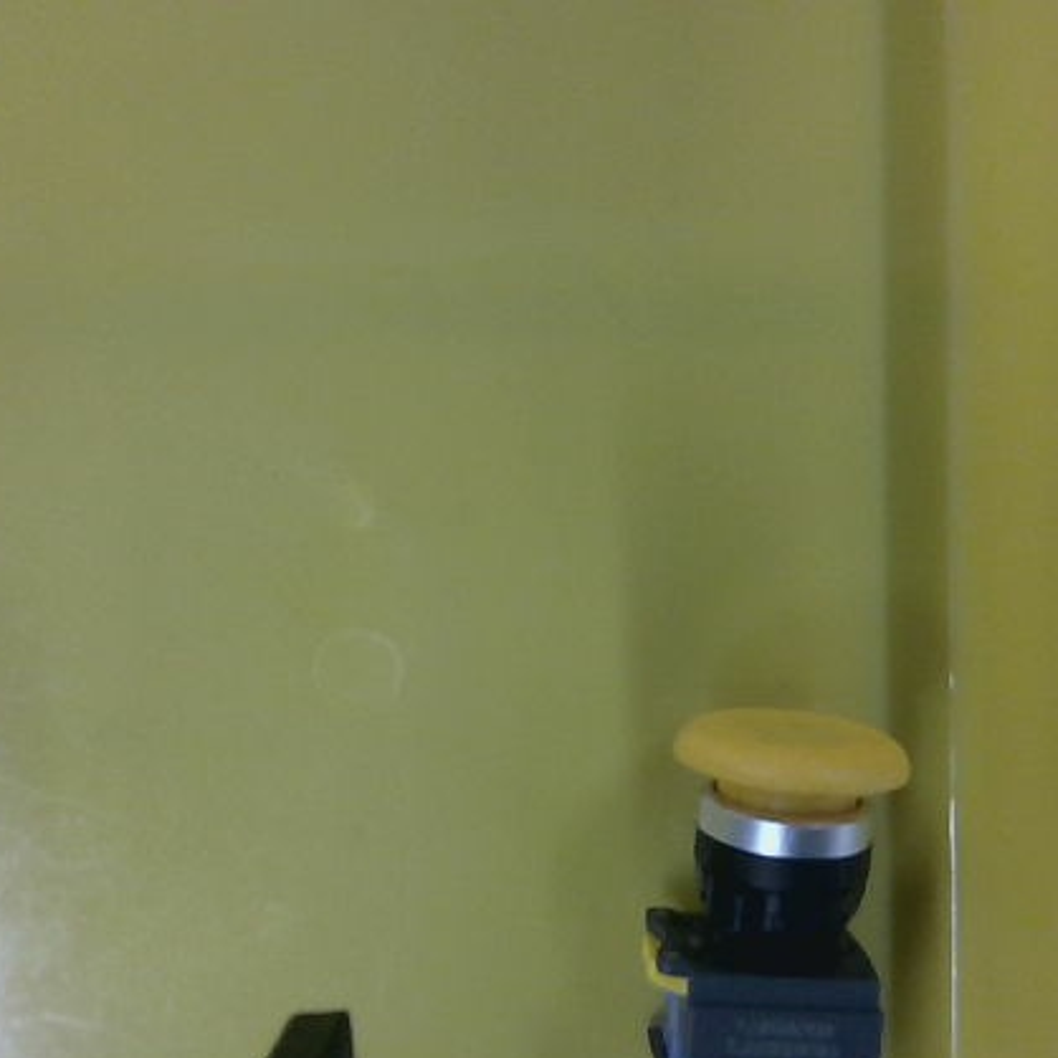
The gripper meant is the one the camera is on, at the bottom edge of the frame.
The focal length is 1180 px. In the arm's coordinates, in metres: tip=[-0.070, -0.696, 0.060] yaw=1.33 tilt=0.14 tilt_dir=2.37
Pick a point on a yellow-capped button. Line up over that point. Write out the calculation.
Yellow-capped button: at (778, 760)
Going straight down, the gripper lands at: (678, 964)
Error right in the picture ~ 0.015 m
Error up in the picture ~ 0.034 m
Picture right, in the arm's axes = (cos(yaw), sin(yaw)) = (cos(1.33), sin(1.33)) = (0.238, 0.971)
Picture up, in the arm's axes = (-sin(yaw), cos(yaw)) = (-0.971, 0.238)
Move = error right * picture right + error up * picture up = 0.015 * (0.238, 0.971) + 0.034 * (-0.971, 0.238) = (-0.029, 0.023) m
Target = tip + move = (-0.070, -0.696) + (-0.029, 0.023) = (-0.099, -0.673) m
Distance to move = sqrt((-0.029)**2 + 0.023**2) = 0.037 m
Lined up to begin with (within 0.02 m)? 0.037 >= 0.02, so no
